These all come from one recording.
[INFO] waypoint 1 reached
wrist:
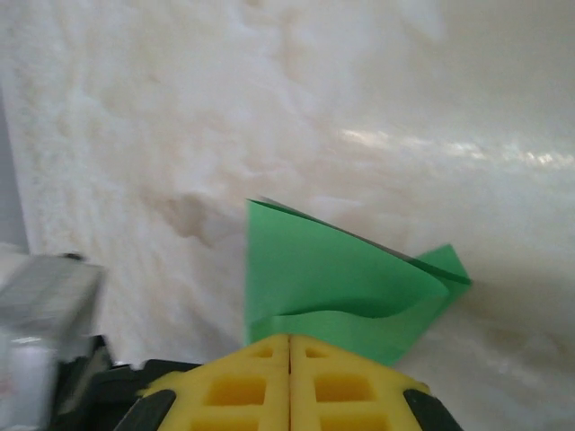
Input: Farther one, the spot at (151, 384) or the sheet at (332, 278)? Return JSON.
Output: {"value": "spot at (151, 384)"}
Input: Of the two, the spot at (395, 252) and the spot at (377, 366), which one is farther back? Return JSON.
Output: {"value": "spot at (395, 252)"}
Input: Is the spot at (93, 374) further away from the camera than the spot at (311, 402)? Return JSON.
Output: {"value": true}
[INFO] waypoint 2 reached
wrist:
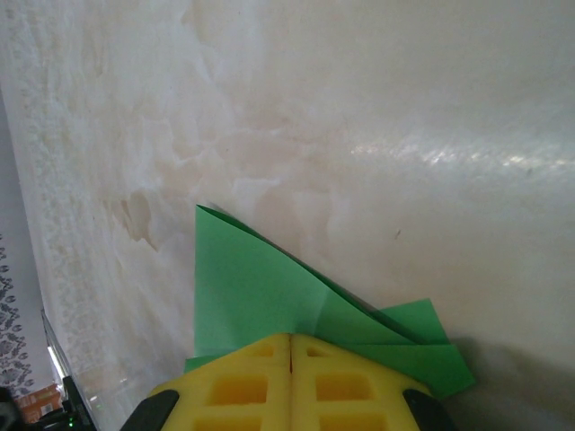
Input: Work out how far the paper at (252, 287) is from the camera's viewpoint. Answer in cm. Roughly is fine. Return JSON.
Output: {"value_cm": 11}
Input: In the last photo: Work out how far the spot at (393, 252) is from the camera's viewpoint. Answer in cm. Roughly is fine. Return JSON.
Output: {"value_cm": 7}
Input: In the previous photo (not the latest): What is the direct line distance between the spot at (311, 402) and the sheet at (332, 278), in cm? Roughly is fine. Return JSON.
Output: {"value_cm": 7}
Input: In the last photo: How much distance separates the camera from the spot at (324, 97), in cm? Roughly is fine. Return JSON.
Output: {"value_cm": 7}
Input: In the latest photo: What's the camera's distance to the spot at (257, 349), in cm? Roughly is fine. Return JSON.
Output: {"value_cm": 8}
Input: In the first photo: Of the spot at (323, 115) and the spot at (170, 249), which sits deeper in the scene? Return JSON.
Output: {"value": "spot at (170, 249)"}
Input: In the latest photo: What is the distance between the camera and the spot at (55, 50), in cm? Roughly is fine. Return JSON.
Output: {"value_cm": 24}
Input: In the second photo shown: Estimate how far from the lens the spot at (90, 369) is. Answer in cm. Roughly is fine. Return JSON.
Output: {"value_cm": 37}
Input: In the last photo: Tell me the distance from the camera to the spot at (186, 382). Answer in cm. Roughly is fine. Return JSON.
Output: {"value_cm": 7}
